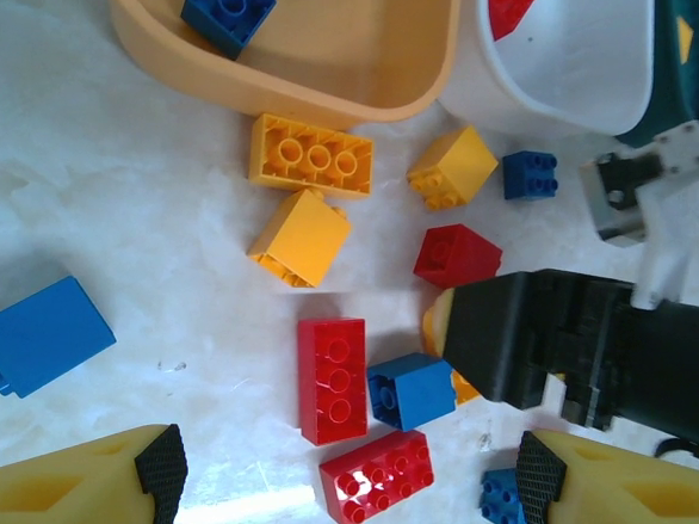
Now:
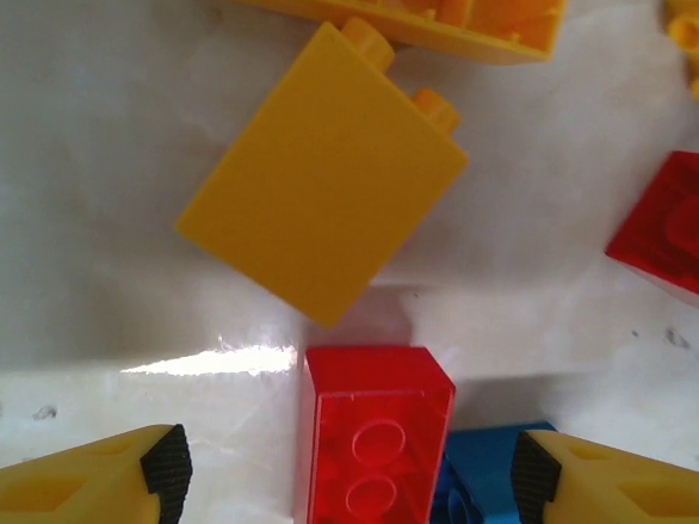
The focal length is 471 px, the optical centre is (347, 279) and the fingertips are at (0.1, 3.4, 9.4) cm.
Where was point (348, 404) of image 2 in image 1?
[324, 328]
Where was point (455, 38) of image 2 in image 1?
[339, 192]
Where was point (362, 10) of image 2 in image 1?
[311, 185]
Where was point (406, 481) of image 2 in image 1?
[353, 372]
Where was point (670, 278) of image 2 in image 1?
[434, 272]
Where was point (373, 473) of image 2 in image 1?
[338, 367]
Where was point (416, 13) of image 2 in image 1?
[327, 185]
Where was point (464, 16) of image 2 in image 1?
[341, 185]
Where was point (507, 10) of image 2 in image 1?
[354, 182]
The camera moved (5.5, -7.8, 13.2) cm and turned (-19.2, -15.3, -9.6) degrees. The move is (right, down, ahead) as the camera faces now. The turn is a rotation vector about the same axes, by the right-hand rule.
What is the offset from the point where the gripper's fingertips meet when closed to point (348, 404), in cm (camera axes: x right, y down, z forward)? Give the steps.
In image 1: (324, 328)
Lens distortion: small
With the camera's turn undone = (324, 328) rotated by (19.2, 15.3, 9.6) degrees = (459, 173)
Parallax in y = 173 − 404 = -231 px
Pixels from centre = 173 − 279 = -106 px
Depth = (focal length × move down − pixels from centre × move ahead) / parallax = (471 × (-7.8) − (-106) × 13.2) / (-231) = (-3673.8 − (-1399.2)) / (-231) = -2274.6 / (-231) = 9.8 cm
Right of the camera = (x − centre x) × depth / focal length = (348 − 347) × 9.8 / 471 = 0.0 cm
Down from the camera = (y − centre y) × depth / focal length = (404 − 279) × 9.8 / 471 = 2.6 cm
Offset = (right, down, depth) − fingertips = (0.0, 2.6, 9.8) − (0.1, 3.4, 9.4) = (-0.1, -0.8, 0.4) cm
Would closing now pinch that exact spot? maybe
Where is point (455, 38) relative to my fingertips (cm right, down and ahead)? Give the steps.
In image 1: (339, 192)
Lens distortion: small
With the camera's turn undone = (339, 192) rotated by (19.2, 15.3, 9.6) degrees = (508, 15)
Parallax in x = 508 − 455 = 53 px
Pixels from centre = 508 − 347 = 161 px
Depth = (focal length × move right − pixels from centre × move ahead) / parallax = (471 × 5.5 − 161 × 13.2) / 53 = (2590.5 − 2125.2) / 53 = 465.3 / 53 = 8.8 cm
Right of the camera = (x − centre x) × depth / focal length = (455 − 347) × 8.8 / 471 = 2.0 cm
Down from the camera = (y − centre y) × depth / focal length = (38 − 279) × 8.8 / 471 = -4.5 cm
Offset = (right, down, depth) − fingertips = (2.0, -4.5, 8.8) − (0.1, 3.4, 9.4) = (1.9, -7.9, -0.6) cm
Would closing now pinch that exact spot? no
